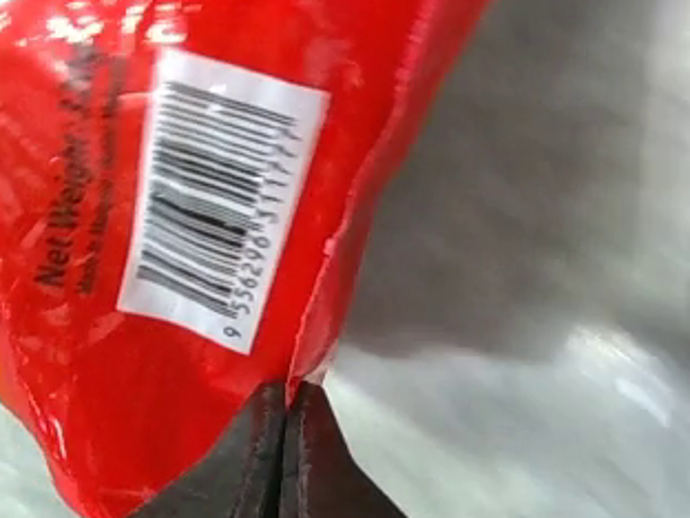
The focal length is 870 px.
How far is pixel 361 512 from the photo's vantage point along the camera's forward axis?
89 millimetres

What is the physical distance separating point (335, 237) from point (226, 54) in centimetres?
3.0

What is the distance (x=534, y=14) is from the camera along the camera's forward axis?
16.4 cm

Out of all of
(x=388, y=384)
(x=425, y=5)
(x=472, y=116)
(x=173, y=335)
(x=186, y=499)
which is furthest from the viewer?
(x=388, y=384)

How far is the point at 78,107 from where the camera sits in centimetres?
13.1

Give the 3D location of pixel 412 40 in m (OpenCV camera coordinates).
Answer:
(0.009, -0.029, 0.119)

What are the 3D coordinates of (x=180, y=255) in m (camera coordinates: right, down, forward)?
(-0.026, 0.000, 0.134)

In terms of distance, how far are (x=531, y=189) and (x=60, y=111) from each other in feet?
0.29

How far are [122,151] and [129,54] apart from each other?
0.01 meters

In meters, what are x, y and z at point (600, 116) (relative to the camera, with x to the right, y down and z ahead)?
(0.047, -0.026, 0.161)

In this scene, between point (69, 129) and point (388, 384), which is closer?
point (69, 129)

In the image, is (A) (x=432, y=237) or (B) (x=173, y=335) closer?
(B) (x=173, y=335)

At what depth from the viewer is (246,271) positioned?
0.436ft

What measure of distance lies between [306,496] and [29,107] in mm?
77

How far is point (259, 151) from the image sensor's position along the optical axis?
4.94 inches

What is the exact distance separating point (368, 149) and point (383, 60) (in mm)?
12

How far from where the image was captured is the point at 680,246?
15.9 cm

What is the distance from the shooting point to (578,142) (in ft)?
0.54

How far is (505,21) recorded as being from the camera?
16.7 cm

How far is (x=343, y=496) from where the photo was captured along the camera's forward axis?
0.09 metres

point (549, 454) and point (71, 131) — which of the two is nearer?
point (71, 131)

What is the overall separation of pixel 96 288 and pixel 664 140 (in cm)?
10.1

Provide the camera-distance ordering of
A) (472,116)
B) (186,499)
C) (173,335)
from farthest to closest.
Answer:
1. (472,116)
2. (173,335)
3. (186,499)
